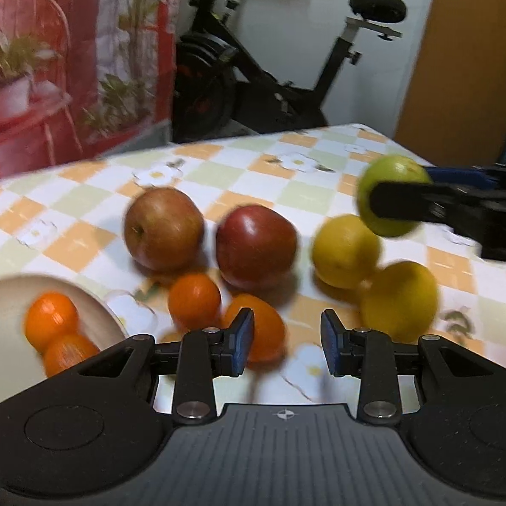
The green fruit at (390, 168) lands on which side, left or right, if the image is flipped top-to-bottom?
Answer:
right
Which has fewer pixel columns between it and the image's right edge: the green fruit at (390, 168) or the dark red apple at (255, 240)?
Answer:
the green fruit
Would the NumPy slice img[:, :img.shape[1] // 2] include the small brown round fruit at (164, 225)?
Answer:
yes
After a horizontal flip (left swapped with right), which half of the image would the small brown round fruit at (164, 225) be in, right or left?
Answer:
right
